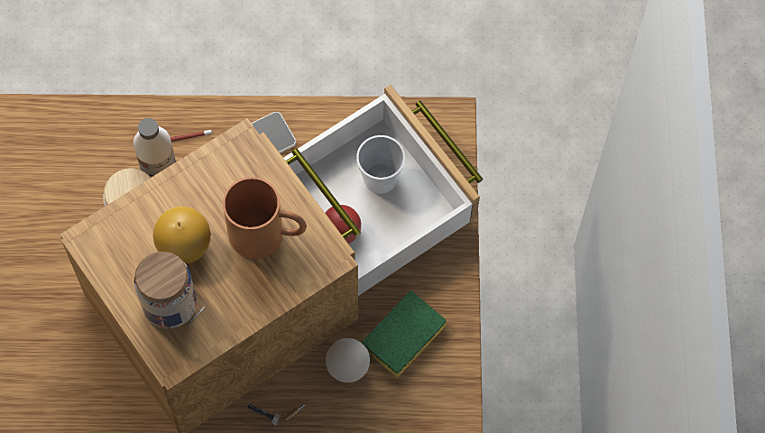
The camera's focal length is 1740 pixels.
What distance separates the sponge at x=404, y=334 from the camera? Measure in metres. Number only.
2.65
What's the camera depth reading for point x=226, y=87? Measure in metres. Number only.
3.59
Find the distance between the bolt at x=271, y=416 and the camera. Measure in metres. Number only.
2.61
Determine whether point x=749, y=69 or the cup at x=381, y=162 is closer to the camera.
cup at x=381, y=162
Say the depth of the bottle at x=152, y=147. Measure in metres. Number only.
2.64
